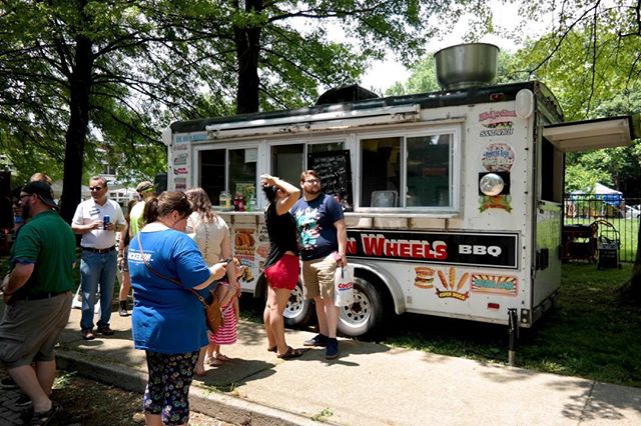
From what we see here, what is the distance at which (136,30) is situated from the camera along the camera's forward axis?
11.4m

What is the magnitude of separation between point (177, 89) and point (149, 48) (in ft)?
4.41

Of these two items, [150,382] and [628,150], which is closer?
[150,382]

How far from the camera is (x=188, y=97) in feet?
47.7

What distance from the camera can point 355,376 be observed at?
4531 millimetres

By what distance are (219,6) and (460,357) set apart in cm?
808

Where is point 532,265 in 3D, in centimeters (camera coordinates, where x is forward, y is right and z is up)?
(488, 210, -52)

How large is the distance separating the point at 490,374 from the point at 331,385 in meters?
1.51

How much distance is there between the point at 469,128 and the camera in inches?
204

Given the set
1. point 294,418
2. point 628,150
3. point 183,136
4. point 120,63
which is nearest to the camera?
point 294,418

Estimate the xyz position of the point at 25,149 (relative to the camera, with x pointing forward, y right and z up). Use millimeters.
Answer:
(16625, -9974, 2151)

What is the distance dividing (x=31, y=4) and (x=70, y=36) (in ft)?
3.59

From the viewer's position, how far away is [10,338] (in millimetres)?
3682

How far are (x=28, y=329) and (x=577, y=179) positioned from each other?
3968 cm

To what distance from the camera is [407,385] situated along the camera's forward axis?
4312 mm

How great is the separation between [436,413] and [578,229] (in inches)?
402

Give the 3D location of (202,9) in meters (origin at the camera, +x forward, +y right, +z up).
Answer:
(9.52, -2.28, 3.94)

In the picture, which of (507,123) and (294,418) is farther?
(507,123)

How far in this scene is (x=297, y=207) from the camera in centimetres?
518

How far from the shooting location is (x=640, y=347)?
5.54 meters

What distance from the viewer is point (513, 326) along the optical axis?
4.72 metres

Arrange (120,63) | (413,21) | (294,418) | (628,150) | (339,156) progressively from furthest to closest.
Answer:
1. (628,150)
2. (120,63)
3. (413,21)
4. (339,156)
5. (294,418)

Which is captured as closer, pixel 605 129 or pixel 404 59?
pixel 605 129
